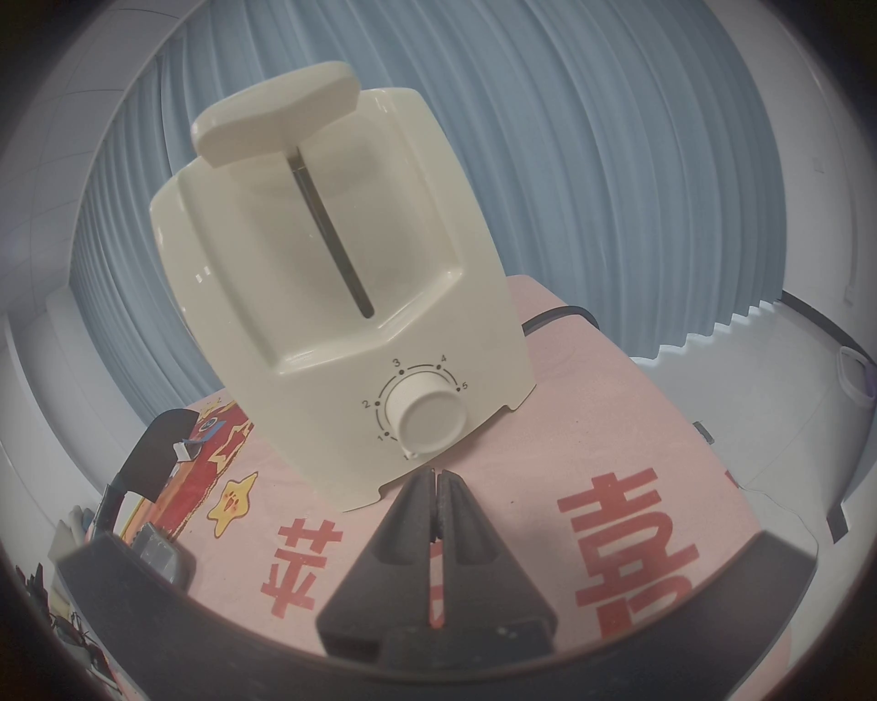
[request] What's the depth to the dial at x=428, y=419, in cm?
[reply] 8.4 cm
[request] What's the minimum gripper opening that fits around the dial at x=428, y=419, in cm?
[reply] 2.7 cm
